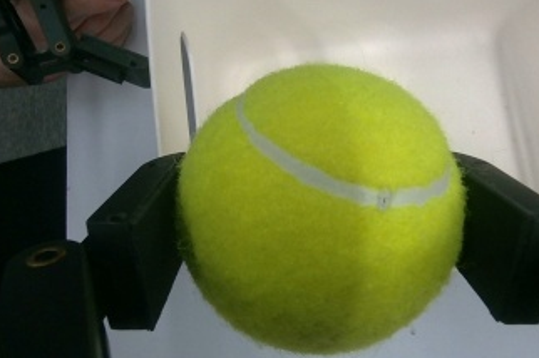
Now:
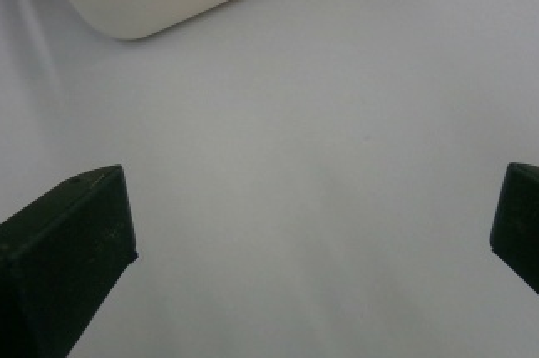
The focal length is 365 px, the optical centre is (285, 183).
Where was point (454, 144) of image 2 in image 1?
out of view
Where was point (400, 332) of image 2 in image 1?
out of view
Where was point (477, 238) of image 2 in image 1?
out of view
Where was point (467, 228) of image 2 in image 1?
out of view
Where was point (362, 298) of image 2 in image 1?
out of view
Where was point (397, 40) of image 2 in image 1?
[492, 339]
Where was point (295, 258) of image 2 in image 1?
out of view
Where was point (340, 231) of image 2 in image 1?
out of view
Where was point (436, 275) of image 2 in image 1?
out of view
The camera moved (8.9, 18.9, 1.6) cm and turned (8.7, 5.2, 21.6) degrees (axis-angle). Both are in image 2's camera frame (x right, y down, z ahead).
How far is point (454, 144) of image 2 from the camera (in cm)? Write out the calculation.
Match in image 1: out of view, so can't triangulate
Depth by eye ~ 21.9 cm
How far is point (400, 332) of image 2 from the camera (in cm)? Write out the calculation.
Match in image 1: out of view, so can't triangulate
Depth by eye ~ 18.5 cm
